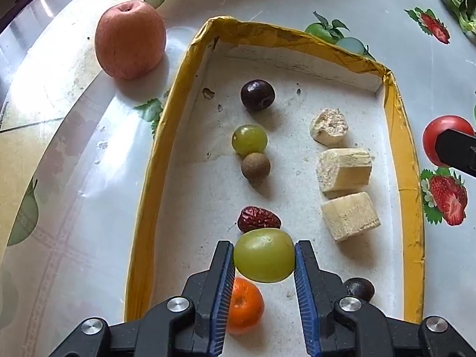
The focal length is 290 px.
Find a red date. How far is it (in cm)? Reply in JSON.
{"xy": [259, 219], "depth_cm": 19.1}
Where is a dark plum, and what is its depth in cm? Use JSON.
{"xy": [257, 96], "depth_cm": 22.8}
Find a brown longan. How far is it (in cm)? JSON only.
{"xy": [255, 166], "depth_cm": 20.5}
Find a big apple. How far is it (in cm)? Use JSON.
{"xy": [130, 39], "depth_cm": 20.2}
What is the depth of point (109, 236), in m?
0.187
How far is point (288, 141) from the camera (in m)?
0.242
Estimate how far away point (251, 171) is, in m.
0.205
